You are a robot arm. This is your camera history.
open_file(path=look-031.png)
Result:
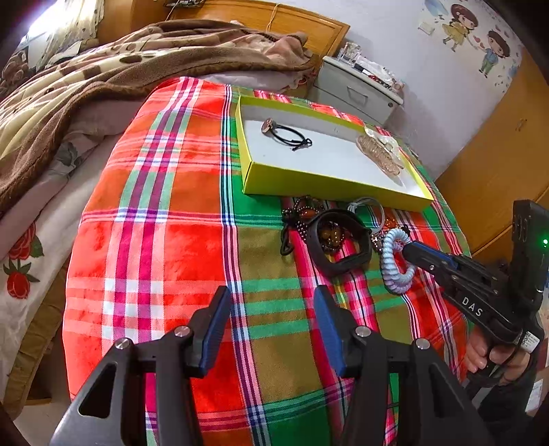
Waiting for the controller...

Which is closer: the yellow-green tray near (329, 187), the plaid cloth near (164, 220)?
The plaid cloth.

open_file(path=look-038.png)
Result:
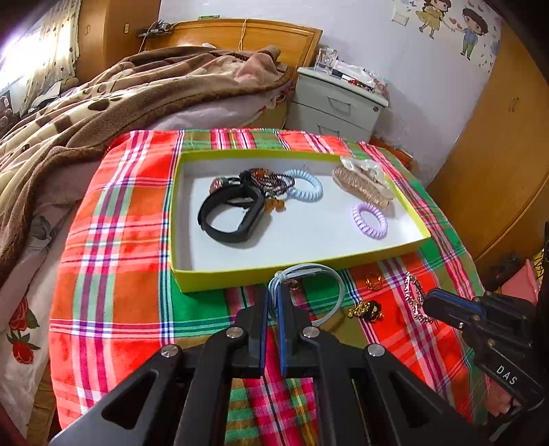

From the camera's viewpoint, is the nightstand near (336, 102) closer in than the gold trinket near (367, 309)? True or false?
False.

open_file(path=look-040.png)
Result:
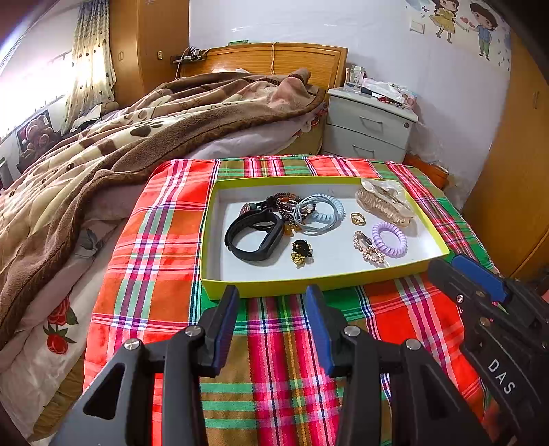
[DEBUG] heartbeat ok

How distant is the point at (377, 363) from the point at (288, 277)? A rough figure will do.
6in.

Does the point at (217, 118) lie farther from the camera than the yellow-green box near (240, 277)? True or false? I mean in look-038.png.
True.

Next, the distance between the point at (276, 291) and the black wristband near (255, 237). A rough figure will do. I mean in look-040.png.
3in.

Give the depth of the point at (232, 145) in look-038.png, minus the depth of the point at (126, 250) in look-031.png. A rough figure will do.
6in.

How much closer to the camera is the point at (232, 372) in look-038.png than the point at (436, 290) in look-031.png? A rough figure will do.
5in.

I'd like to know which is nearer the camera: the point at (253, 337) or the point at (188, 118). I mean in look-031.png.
The point at (253, 337).

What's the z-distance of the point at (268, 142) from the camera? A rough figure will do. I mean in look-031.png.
9in.

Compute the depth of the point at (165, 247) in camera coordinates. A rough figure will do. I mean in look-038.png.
7in.

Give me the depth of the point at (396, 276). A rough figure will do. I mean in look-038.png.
8in.

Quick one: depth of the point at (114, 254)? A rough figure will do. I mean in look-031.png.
5in.

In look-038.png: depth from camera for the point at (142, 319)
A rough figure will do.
5in.

